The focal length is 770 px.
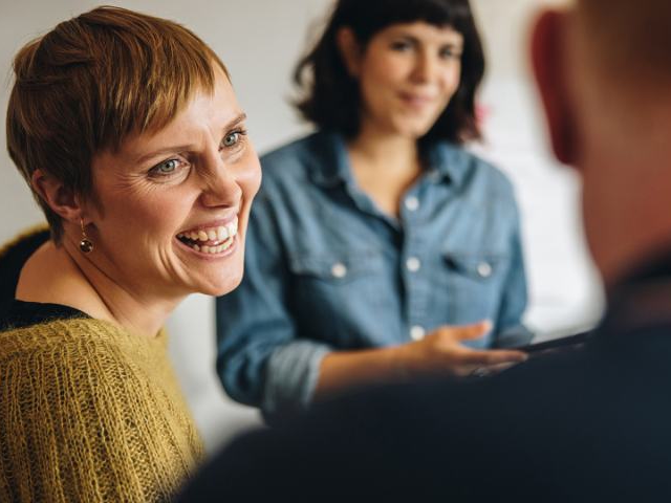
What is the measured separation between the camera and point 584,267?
232 cm

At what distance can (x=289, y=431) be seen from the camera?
36cm

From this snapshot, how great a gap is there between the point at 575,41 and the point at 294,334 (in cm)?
96

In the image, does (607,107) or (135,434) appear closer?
(607,107)

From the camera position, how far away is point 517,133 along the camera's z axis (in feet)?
7.39

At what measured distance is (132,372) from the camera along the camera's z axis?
760 mm

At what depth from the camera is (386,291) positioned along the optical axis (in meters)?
1.32

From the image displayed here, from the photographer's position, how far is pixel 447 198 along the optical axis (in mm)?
1408

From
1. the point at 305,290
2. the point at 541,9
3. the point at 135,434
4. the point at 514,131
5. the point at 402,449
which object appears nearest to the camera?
the point at 402,449

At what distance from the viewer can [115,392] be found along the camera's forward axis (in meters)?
0.73

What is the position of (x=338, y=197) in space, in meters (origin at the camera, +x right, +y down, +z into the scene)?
(0.00, -0.09, 1.32)

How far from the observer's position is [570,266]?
232 cm

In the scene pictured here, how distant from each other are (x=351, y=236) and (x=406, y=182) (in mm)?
157

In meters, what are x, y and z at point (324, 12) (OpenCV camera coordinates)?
(-0.02, -0.54, 1.73)

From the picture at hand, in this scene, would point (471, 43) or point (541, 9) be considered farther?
point (471, 43)

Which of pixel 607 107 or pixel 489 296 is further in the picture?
pixel 489 296

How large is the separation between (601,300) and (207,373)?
146 cm

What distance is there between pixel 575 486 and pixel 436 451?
6cm

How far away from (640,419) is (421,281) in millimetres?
1004

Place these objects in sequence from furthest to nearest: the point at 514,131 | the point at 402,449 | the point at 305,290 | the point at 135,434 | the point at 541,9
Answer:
the point at 514,131 → the point at 305,290 → the point at 135,434 → the point at 541,9 → the point at 402,449

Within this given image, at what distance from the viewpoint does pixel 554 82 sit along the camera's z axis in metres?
0.43

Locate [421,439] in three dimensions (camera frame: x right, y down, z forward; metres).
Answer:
(0.04, 0.09, 0.35)

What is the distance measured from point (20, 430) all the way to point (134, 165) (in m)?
0.28
